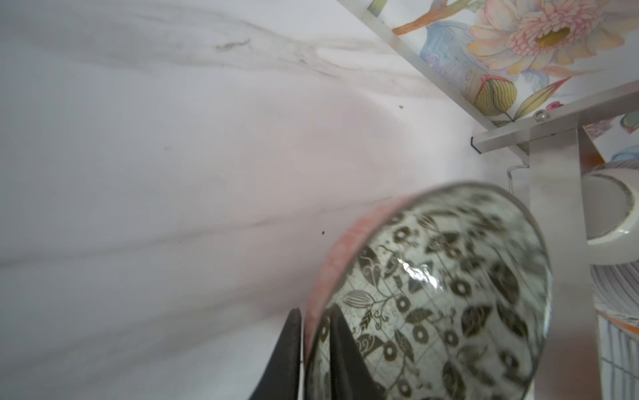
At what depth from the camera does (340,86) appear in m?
0.158

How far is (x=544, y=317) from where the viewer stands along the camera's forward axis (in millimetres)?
113

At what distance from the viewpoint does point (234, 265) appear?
0.352ft

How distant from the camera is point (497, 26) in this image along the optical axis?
0.702 ft

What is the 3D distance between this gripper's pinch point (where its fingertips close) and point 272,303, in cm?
2.9

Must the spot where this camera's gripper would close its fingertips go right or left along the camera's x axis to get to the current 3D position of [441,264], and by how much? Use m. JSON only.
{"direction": "right", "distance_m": 0.073}

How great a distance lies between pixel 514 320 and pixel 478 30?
241 millimetres

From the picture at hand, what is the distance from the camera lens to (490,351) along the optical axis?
11.9 centimetres

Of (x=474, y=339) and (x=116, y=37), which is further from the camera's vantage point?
(x=474, y=339)

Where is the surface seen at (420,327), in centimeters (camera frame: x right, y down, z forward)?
(5.8, 6.9, 12.5)

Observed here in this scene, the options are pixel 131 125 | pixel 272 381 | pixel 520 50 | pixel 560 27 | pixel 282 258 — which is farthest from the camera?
pixel 520 50

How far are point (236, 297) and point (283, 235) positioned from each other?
0.035 metres

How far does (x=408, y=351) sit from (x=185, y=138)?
151 mm

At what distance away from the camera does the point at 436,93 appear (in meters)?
0.220

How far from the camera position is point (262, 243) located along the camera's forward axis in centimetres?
11.5

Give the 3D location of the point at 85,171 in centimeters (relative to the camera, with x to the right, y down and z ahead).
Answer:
(-8.8, -0.8, 8.4)

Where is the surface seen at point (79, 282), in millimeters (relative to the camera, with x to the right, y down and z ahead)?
(-86, 30, 81)

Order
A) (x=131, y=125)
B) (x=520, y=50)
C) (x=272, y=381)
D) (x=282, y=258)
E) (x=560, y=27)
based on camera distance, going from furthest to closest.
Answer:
1. (x=520, y=50)
2. (x=560, y=27)
3. (x=282, y=258)
4. (x=131, y=125)
5. (x=272, y=381)

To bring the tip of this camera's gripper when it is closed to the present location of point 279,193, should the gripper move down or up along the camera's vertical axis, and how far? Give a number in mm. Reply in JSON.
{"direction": "up", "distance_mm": 51}

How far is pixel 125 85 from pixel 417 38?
258mm

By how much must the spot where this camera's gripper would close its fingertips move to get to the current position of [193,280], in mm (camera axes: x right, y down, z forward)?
(-53, -16, 4)

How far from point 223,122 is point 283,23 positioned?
7.8cm

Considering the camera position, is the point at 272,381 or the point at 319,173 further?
the point at 319,173

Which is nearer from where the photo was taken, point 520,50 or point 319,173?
point 319,173

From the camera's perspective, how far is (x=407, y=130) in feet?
0.615

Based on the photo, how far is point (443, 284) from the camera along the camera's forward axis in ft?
0.426

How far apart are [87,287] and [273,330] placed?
76mm
